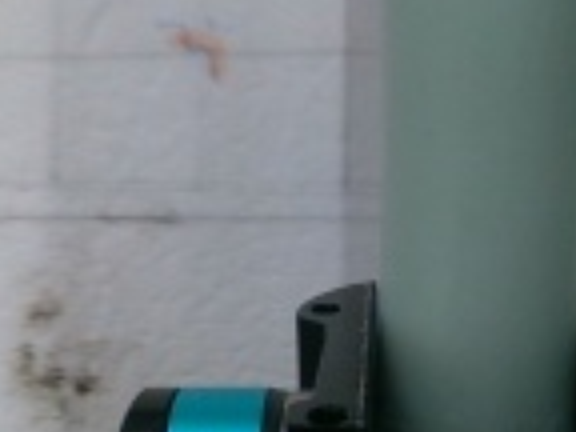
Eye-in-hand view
> How much farther from the camera is point (234, 210) than the point at (498, 174) (cm)? No need to be exact. Answer in a sentence.
It's 6 centimeters farther away.
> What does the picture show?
A black and teal device sits beside a blurry grey-green vertical surface, in front of a stained whitish background marked with lines.
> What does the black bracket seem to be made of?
Dark metal or hard plastic
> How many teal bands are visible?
There is one teal band.
